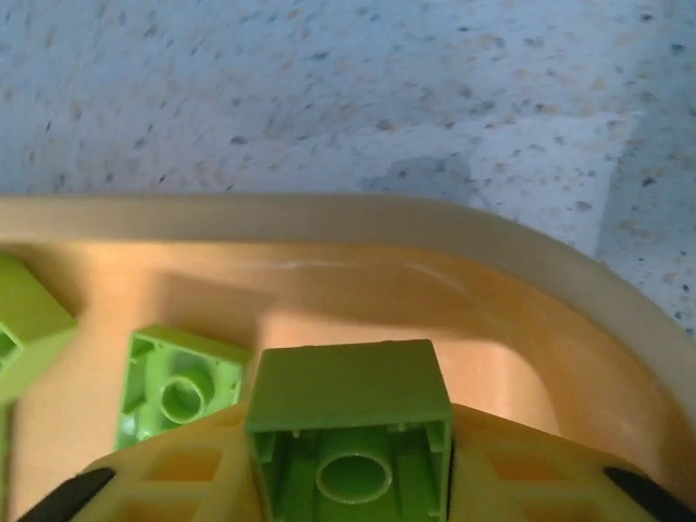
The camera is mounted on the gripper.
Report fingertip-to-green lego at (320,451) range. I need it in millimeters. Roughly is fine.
20 mm
